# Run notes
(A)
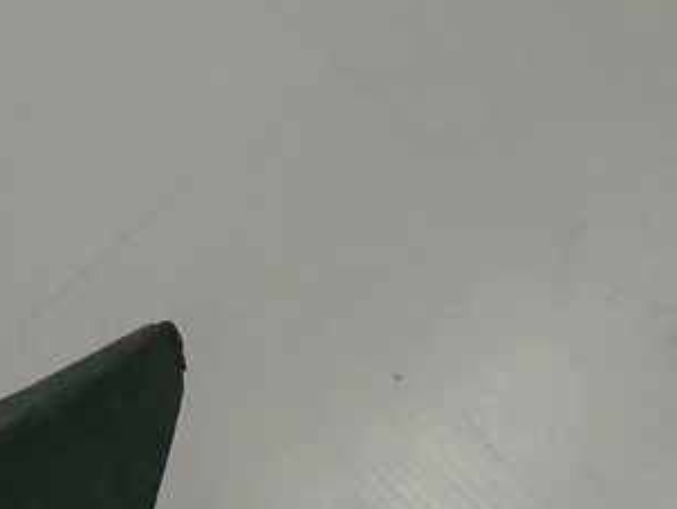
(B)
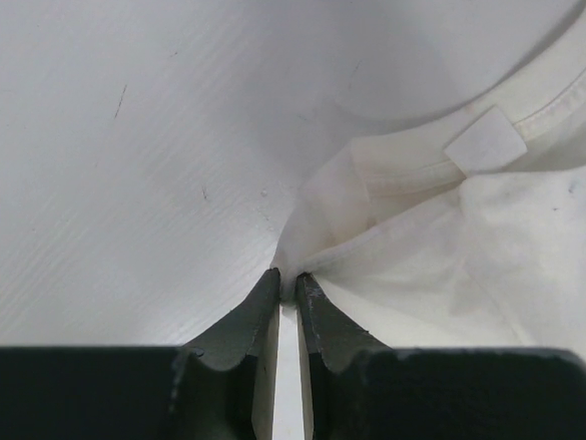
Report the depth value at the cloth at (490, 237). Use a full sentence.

The camera is separated from the cloth at (490, 237) by 7.0 in.

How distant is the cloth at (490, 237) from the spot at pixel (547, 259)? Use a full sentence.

Measured point to point, the spot at pixel (547, 259) and the cloth at (490, 237) are 1.1 in apart.

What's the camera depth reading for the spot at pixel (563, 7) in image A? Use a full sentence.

In camera coordinates, the spot at pixel (563, 7) in image A has a depth of 18.3 in.

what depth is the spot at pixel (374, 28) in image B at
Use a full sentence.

The spot at pixel (374, 28) in image B appears at a camera distance of 6.6 in.

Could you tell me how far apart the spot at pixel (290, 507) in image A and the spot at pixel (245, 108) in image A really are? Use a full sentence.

In the real scene, the spot at pixel (290, 507) in image A and the spot at pixel (245, 108) in image A are separated by 7.1 in, point to point.

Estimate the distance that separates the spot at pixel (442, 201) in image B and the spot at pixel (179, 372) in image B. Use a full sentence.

The spot at pixel (442, 201) in image B and the spot at pixel (179, 372) in image B sit about 6.4 in from each other.

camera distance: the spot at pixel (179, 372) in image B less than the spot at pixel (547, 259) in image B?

Yes.

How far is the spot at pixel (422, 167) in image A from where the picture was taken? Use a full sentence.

The spot at pixel (422, 167) in image A sits 16.4 in from the camera.

